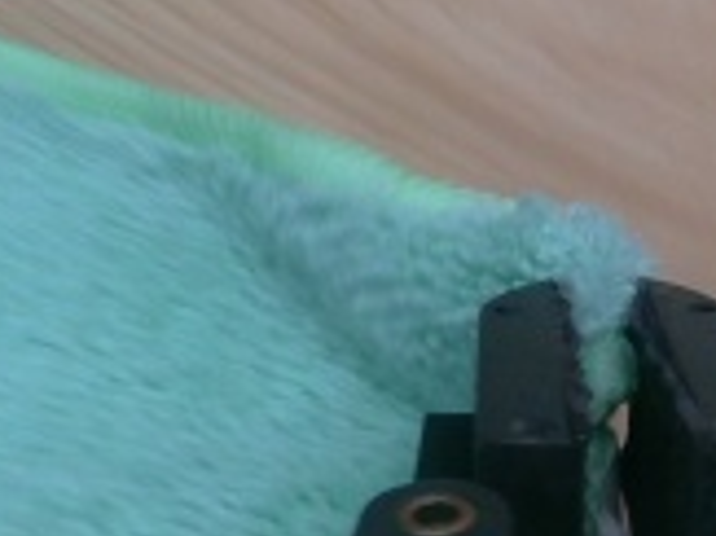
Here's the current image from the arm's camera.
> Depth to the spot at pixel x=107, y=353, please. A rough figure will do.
about 12 cm
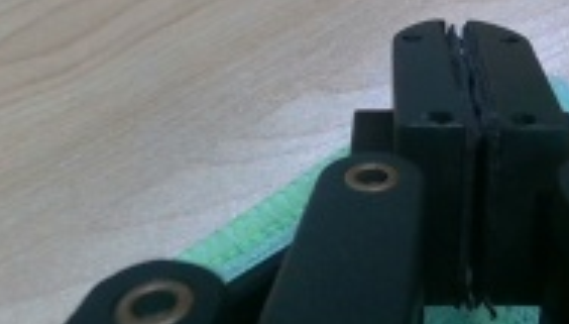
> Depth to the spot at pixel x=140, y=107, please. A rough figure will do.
about 18 cm
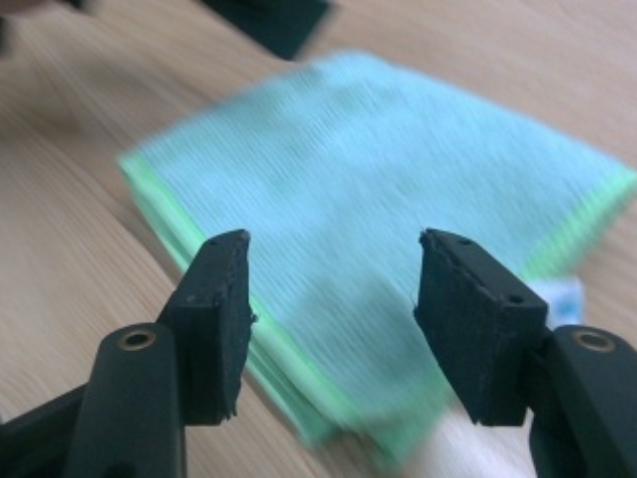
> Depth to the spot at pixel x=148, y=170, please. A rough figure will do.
about 16 cm
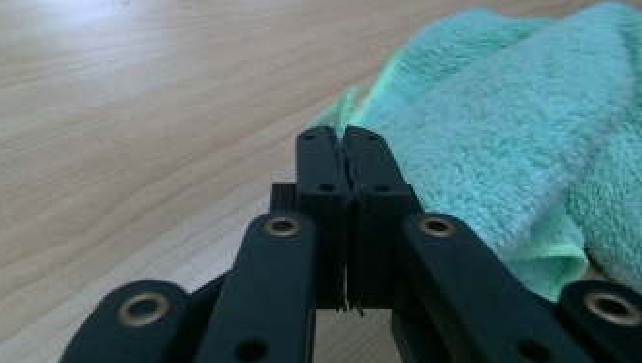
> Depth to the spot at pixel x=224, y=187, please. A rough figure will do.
about 17 cm
